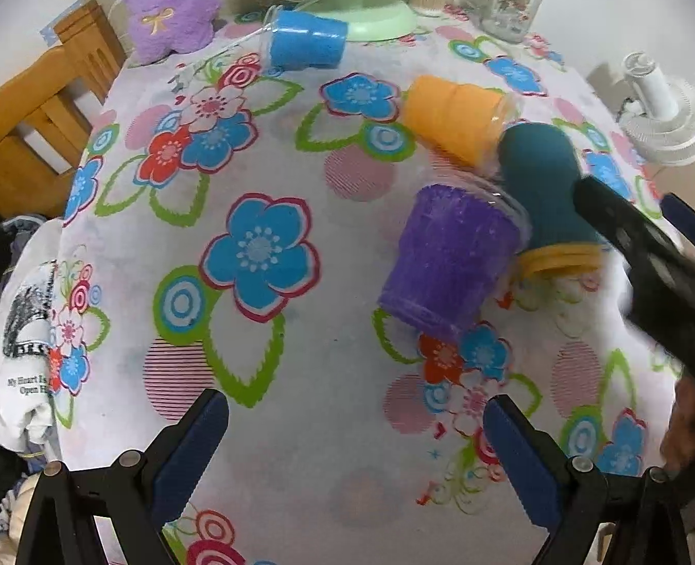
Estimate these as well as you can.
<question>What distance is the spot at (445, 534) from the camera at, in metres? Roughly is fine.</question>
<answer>About 0.15 m from the camera.</answer>
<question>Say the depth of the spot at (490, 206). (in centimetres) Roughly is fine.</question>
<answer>The depth is 15 cm.</answer>
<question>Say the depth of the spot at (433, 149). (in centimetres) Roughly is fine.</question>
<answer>25 cm from the camera.</answer>
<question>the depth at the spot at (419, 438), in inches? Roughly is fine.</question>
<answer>It's roughly 7 in from the lens.</answer>
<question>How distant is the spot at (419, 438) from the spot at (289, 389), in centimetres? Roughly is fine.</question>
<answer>Around 9 cm, point to point.</answer>
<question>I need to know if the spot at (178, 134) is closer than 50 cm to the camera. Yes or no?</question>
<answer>yes</answer>
